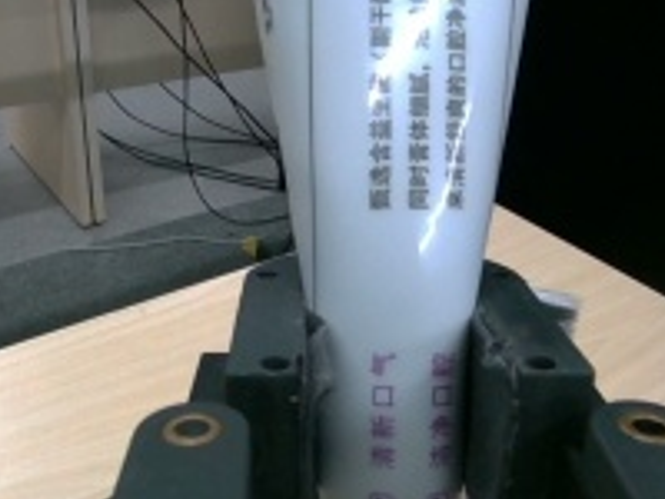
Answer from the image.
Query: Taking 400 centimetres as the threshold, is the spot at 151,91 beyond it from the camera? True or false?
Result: false
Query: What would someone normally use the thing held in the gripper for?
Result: Brushing teeth
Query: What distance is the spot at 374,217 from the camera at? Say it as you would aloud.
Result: eight centimetres
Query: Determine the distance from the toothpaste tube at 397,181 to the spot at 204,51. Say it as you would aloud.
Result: one hundred sixty-four centimetres
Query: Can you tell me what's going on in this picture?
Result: A dark gripper is holding a white tube with Chinese writing on it above a light wooden table, with some loose cables in the background.
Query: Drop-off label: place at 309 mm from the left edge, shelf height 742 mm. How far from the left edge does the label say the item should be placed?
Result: The label says it should go 309 mm from the left edge.
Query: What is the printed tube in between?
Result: The two dark gripper jaws
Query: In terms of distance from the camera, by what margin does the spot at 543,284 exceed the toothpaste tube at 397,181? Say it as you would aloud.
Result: forty-one centimetres
